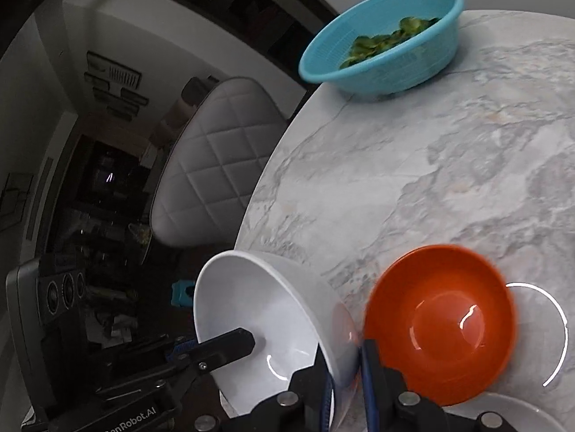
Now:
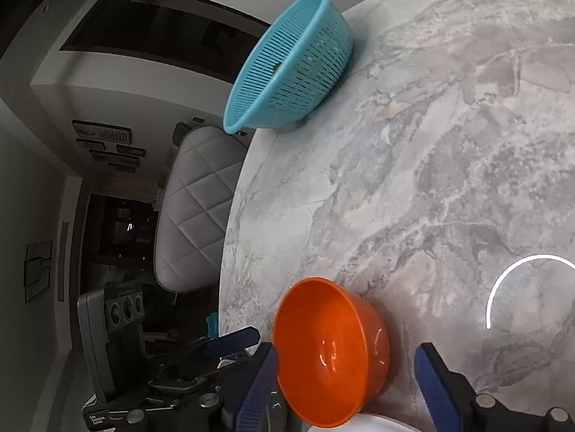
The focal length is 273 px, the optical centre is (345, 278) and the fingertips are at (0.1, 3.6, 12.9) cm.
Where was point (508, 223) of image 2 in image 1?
out of view
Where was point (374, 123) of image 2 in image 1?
[483, 124]
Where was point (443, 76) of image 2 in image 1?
[551, 108]
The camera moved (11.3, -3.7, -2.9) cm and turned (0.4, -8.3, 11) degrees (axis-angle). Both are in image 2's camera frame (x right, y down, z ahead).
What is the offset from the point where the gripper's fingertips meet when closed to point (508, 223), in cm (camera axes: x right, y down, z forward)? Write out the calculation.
In image 1: out of view, so can't triangulate
Depth by eye ≈ 14.4 cm
Right of the camera ≈ 10.1 cm
Down from the camera ≈ -3.4 cm
Offset = (right, down, depth) − fingertips = (10.1, -3.4, 14.4) − (0.1, 3.6, 12.9) = (10.0, -7.0, 1.5) cm
Is that point where the fingertips would close? no
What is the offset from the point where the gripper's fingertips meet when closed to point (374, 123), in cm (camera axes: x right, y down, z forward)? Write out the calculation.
In image 1: (483, 124)
Lens distortion: too large to triangulate
Depth by eye ≈ 23.3 cm
Right of the camera ≈ 2.9 cm
Down from the camera ≈ -15.0 cm
Offset = (right, down, depth) − fingertips = (2.9, -15.0, 23.3) − (0.1, 3.6, 12.9) = (2.8, -18.6, 10.4) cm
Is that point where the fingertips would close? no
